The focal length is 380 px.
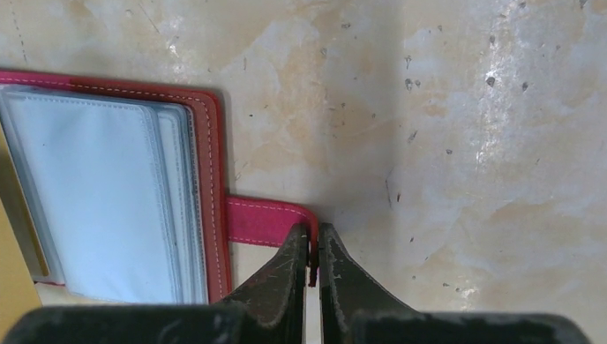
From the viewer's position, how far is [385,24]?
0.379 ft

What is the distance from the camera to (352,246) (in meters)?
0.150

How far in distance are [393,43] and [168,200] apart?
0.098m

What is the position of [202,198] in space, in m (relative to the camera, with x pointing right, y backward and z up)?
(-0.038, -0.146, -0.010)

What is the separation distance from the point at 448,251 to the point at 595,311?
62mm

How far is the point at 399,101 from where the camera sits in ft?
0.406

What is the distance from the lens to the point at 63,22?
14.0 centimetres

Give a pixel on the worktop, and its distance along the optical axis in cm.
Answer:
(499,139), 12.1 cm

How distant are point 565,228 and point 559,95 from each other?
48 millimetres

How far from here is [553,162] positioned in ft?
0.393

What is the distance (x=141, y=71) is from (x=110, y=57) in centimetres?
1.2

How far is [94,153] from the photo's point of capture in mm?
145

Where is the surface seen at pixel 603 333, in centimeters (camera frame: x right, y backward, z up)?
(11.8, -14.0, -6.4)

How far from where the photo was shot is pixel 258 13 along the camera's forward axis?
12.3 cm

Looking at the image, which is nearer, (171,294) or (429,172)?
(429,172)

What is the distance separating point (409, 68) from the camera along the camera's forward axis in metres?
0.119

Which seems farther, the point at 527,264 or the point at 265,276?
the point at 527,264

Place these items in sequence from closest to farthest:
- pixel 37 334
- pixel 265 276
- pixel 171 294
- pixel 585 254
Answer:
1. pixel 37 334
2. pixel 265 276
3. pixel 585 254
4. pixel 171 294
